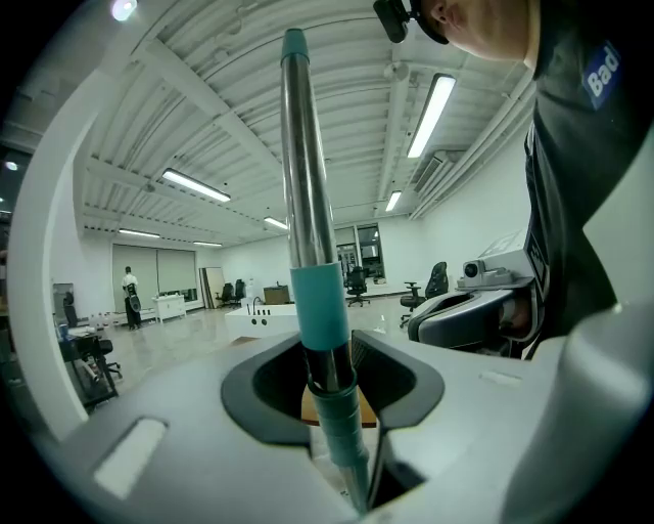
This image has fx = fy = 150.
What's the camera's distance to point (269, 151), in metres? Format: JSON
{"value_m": 1.796}
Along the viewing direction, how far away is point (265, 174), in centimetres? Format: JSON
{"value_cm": 231.8}
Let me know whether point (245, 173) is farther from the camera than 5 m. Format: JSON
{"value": false}
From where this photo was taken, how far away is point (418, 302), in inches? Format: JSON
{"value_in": 89.7}
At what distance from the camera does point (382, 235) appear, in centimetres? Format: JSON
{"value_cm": 483.9}
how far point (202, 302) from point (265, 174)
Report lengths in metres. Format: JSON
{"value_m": 5.817}
